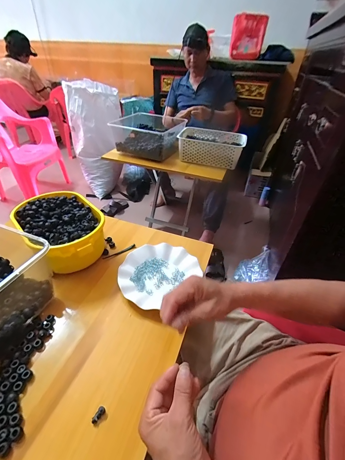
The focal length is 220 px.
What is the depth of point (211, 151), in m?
1.030
